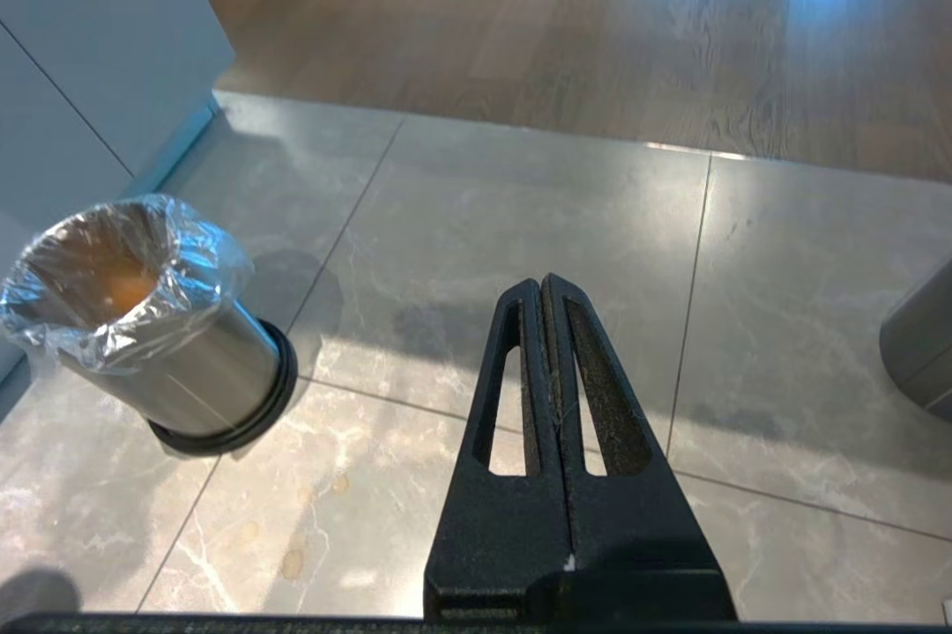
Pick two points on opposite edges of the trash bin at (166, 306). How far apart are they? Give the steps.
Physical size ≈ 22.7 cm
Edges: (112, 395), (216, 226)
Size in pixels = √((216 − 112)² + (395 − 226)²) = 198 px
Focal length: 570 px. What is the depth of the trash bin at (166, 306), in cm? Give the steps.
Depth = focal length × physical size / size in pixels = 570 × 22.7 / 198 = 65.3 cm
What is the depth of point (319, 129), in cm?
110.8
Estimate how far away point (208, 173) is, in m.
1.073
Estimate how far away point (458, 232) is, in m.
0.952
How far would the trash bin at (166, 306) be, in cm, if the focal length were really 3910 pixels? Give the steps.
Depth = focal length × physical size / size in pixels = 3910 × 22.7 / 198 = 448.3 cm
